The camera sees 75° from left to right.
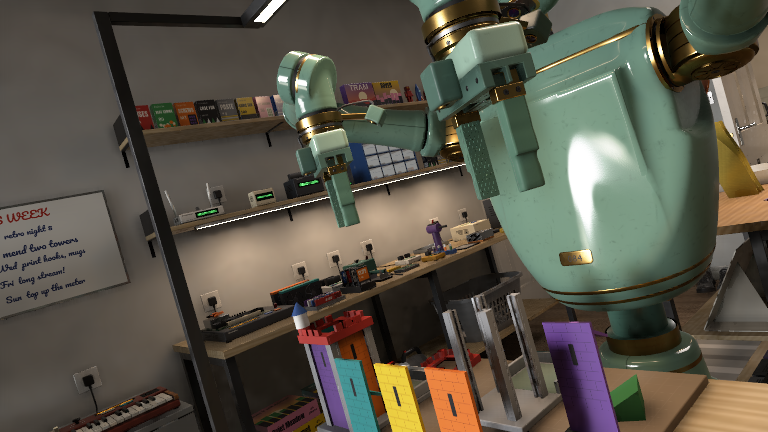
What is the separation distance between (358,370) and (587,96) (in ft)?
1.790

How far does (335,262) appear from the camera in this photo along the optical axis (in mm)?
2802

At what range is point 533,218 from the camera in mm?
908

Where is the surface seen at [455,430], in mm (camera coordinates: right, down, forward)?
(73, 218, 505)

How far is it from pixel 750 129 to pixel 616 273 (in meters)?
2.709

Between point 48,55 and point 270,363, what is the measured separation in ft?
5.598

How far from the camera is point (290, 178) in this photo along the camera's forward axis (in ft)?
8.349

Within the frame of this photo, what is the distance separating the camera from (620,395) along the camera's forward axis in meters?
0.600

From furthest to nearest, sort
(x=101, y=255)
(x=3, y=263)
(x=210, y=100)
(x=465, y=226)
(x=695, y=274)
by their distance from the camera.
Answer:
1. (x=465, y=226)
2. (x=210, y=100)
3. (x=101, y=255)
4. (x=3, y=263)
5. (x=695, y=274)

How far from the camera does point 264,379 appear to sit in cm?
246.9

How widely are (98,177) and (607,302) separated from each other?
211.0cm

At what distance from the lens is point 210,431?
2208 mm

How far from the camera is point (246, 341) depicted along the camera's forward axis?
71.54 inches

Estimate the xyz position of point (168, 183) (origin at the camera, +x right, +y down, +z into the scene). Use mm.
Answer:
(-1012, -153, 2337)

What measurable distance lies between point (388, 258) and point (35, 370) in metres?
1.829

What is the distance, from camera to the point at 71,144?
211.6cm

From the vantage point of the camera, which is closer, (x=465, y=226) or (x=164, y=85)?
(x=164, y=85)

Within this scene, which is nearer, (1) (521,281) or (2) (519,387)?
(2) (519,387)

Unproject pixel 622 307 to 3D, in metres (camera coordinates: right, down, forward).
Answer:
(0.401, 0.154, 0.837)

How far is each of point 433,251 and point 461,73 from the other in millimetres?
2343

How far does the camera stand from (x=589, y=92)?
781mm

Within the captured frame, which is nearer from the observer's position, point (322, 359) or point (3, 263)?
point (322, 359)

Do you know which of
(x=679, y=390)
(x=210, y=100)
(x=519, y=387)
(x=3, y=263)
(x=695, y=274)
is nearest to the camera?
(x=679, y=390)
